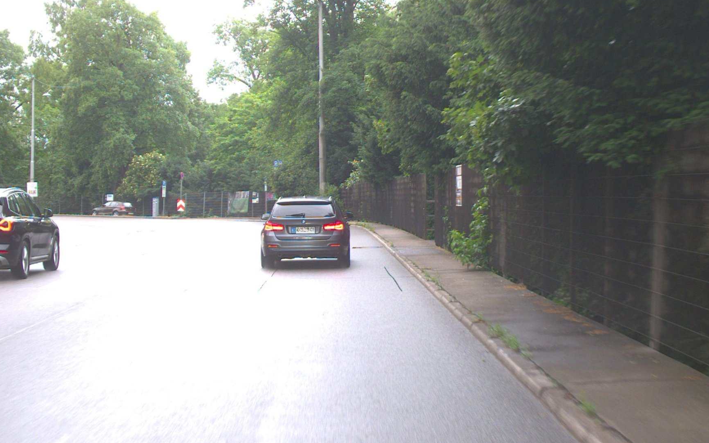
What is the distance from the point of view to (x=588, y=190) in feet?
52.1

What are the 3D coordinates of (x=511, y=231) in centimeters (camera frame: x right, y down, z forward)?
(253, 16, 2266)

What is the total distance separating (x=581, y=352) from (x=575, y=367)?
1.04 meters

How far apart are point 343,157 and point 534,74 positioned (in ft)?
214

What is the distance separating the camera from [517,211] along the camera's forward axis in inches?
866

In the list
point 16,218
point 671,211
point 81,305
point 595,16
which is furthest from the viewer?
point 16,218

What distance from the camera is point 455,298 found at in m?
18.7

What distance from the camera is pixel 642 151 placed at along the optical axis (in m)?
11.7

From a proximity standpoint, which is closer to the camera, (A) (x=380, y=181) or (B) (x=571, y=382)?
(B) (x=571, y=382)

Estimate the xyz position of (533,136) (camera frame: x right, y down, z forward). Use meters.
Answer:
(1.87, -0.89, 14.66)

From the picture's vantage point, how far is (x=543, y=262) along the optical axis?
62.6 feet

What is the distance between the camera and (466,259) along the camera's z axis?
91.6 feet

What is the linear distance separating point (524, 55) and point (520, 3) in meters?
1.28

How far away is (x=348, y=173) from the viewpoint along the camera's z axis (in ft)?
249

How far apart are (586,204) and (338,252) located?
1167 centimetres

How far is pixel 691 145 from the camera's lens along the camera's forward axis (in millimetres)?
11815

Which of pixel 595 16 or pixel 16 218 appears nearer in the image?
pixel 595 16

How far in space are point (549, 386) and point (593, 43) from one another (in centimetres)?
318

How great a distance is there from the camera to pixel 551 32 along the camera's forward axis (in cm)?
1206

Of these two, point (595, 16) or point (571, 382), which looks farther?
point (595, 16)

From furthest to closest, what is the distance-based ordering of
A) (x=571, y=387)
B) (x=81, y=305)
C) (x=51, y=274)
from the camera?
(x=51, y=274)
(x=81, y=305)
(x=571, y=387)

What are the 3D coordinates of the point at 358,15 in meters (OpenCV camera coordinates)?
(0.21, -11.50, 78.64)

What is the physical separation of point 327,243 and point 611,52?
606 inches
